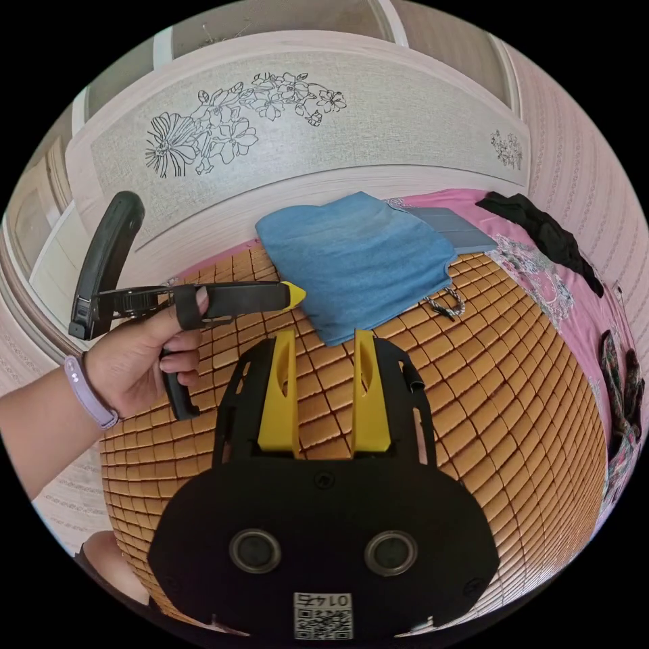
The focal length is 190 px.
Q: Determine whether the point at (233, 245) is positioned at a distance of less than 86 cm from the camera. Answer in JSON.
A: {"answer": true}
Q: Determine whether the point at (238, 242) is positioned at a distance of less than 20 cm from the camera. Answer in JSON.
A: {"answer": false}
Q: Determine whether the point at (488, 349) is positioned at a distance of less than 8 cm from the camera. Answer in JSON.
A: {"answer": false}
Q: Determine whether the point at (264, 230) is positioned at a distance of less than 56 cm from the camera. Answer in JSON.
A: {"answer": true}
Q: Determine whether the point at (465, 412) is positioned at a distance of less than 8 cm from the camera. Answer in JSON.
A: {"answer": false}
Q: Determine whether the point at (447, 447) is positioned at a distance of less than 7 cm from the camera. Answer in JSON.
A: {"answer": false}
